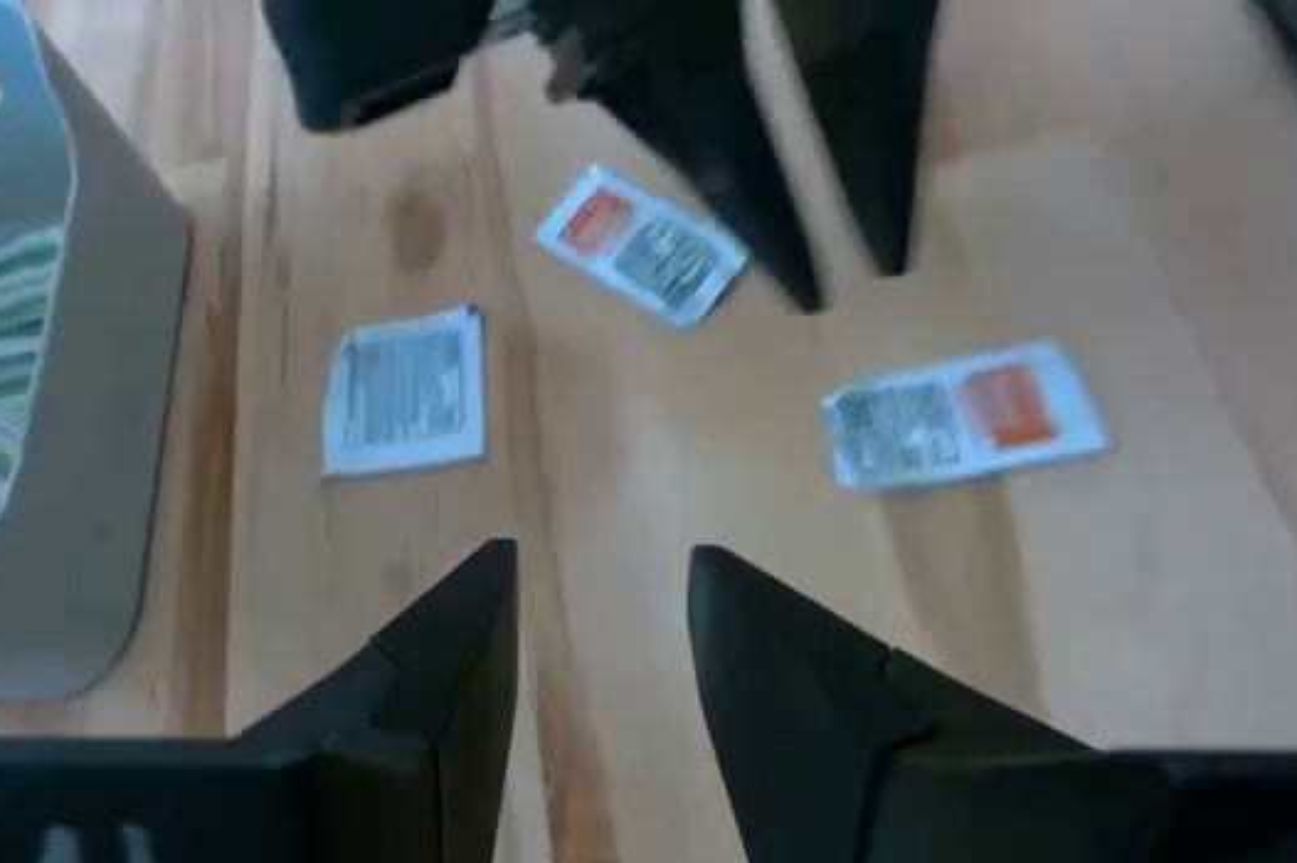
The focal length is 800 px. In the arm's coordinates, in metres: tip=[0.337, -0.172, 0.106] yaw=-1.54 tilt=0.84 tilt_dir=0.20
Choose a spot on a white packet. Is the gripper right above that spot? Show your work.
White packet: at (957, 420)
Where the gripper would land: (663, 708)
Error right in the picture ≈ 0.080 m
Error up in the picture ≈ 0.067 m
Picture right, in the arm's axes = (cos(yaw), sin(yaw)) = (cos(-1.54), sin(-1.54)) = (0.031, -1.000)
Picture up, in the arm's axes = (-sin(yaw), cos(yaw)) = (1.000, 0.031)
Move = error right × picture right + error up × picture up = 0.080 × (0.031, -1.000) + 0.067 × (1.000, 0.031) = (0.069, -0.078) m
New position = tip + move = (0.337, -0.172) + (0.069, -0.078) = (0.406, -0.250) m
Length of the move = √(0.069² + (-0.078)²) = 0.104 m
Lined up (within 0.02 m)? 0.104 ≥ 0.02, so no
